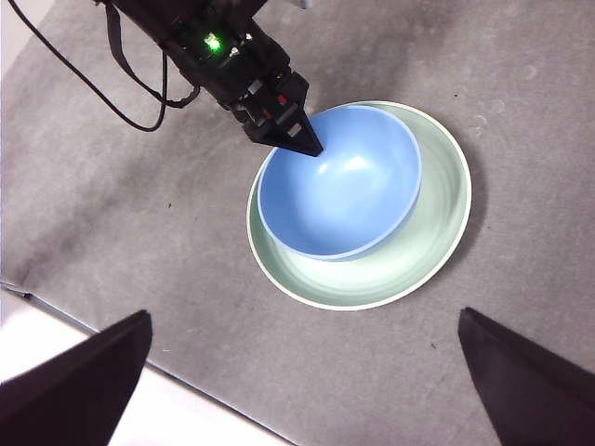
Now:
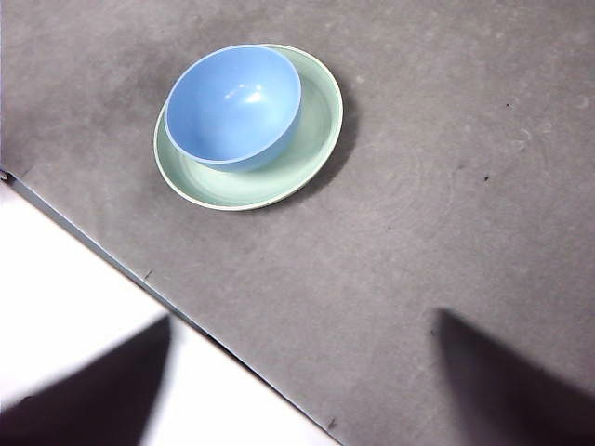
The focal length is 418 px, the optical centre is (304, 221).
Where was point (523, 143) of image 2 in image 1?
[481, 129]
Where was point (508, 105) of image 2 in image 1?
[456, 95]
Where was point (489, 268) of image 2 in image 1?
[476, 264]
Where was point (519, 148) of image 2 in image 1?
[477, 134]
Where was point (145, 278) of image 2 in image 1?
hidden
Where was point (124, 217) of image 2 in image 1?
[117, 300]
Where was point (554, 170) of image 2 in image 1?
[518, 147]
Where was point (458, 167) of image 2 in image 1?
hidden
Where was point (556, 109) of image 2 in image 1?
[505, 86]
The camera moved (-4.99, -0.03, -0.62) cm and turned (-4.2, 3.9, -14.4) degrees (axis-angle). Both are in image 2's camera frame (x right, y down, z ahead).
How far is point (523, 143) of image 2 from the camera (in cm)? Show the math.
In image 1: (481, 129)
Lens distortion: small
With the camera's turn undone = (481, 129) rotated by (4.2, -3.9, 14.4) degrees = (472, 143)
Parallax in x = 472 - 523 = -51 px
Pixels from centre = 472 - 304 = 168 px
Depth = (focal length · move right - pixels from centre · move ahead) / parallax = (418 · (-4.99) - 168 · (-0.62)) / (-51) = (-2085.82 - (-104.16)) / (-51) = -1981.66 / (-51) = 38.9 cm
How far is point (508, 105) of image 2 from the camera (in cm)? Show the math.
In image 1: (456, 95)
Lens distortion: small
With the camera's turn undone = (456, 95) rotated by (4.2, -3.9, 14.4) degrees = (458, 103)
Parallax in x = 458 - 508 = -50 px
Pixels from centre = 458 - 304 = 154 px
Depth = (focal length · move right - pixels from centre · move ahead) / parallax = (418 · (-4.99) - 154 · (-0.62)) / (-50) = (-2085.82 - (-95.48)) / (-50) = -1990.34 / (-50) = 39.8 cm
